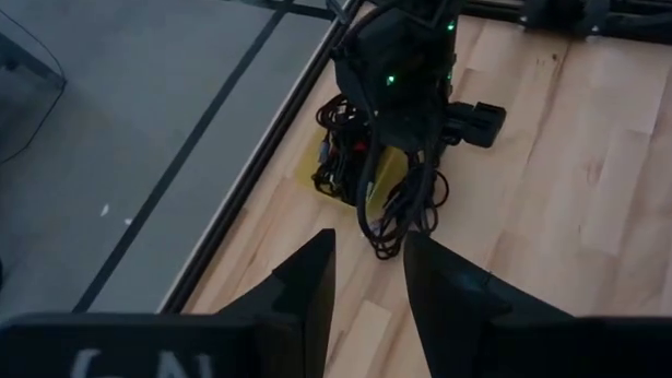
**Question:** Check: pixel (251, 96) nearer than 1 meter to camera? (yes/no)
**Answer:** no

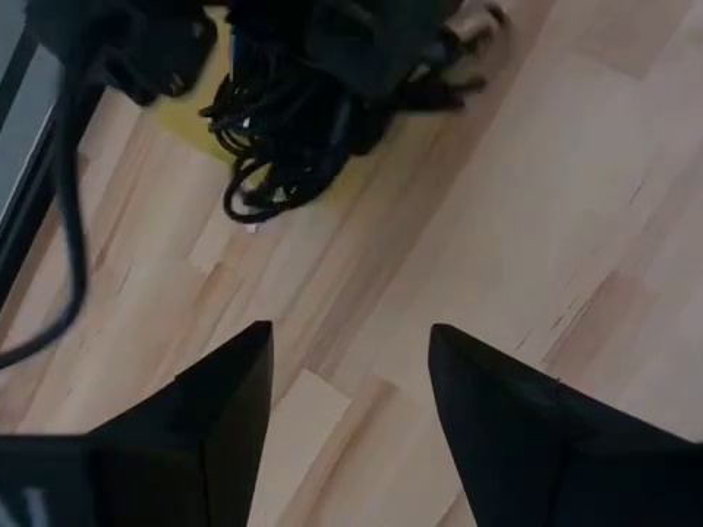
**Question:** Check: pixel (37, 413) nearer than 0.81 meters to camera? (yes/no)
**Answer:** yes

